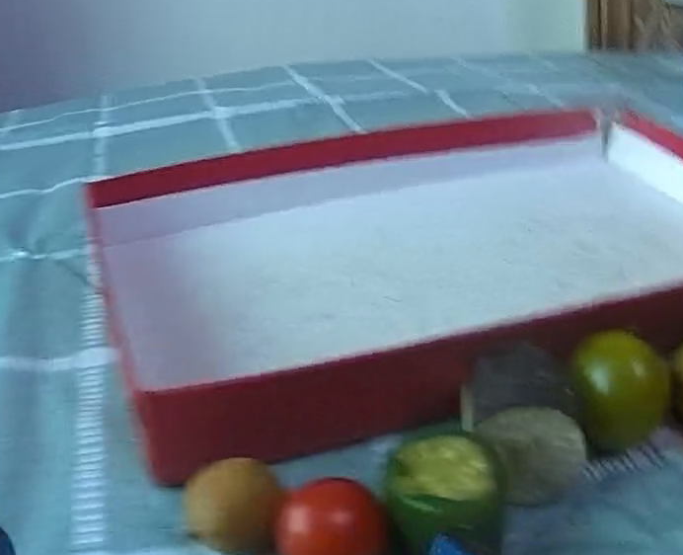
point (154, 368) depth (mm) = 256
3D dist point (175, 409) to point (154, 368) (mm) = 65
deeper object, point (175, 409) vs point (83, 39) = point (83, 39)
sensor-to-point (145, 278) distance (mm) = 319
